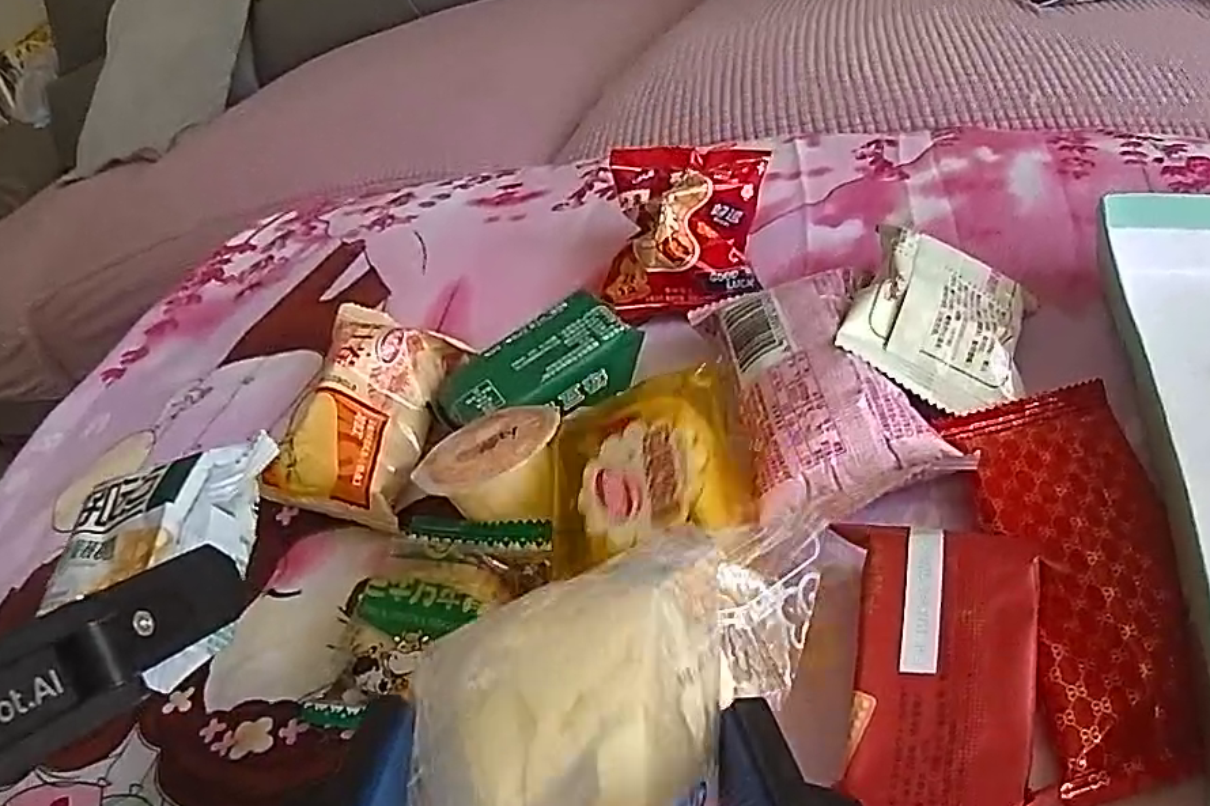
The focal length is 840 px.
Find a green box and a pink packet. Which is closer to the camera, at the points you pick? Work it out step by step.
Green box: pixel (544, 360), depth ≈ 29.0 cm
Pink packet: pixel (816, 408), depth ≈ 21.9 cm
Depths: 21.9 < 29.0
Answer: pink packet
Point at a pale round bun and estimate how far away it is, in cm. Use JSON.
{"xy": [585, 734], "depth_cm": 11.2}
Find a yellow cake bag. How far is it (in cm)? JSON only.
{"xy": [653, 483], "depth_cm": 21.2}
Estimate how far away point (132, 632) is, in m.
0.146
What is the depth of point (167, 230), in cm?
76.3
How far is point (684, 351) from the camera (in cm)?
30.5
